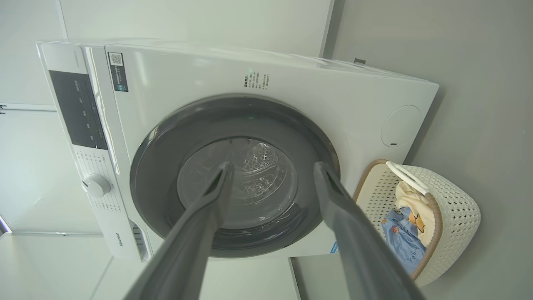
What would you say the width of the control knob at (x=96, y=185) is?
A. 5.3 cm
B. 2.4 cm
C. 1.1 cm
A.
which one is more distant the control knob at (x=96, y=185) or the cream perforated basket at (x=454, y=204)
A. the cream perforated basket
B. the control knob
B.
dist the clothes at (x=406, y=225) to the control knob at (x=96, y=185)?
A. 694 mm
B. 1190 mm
A.
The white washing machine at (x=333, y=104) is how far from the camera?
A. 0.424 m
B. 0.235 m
A.
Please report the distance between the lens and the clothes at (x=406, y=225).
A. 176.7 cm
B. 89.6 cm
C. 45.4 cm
C.
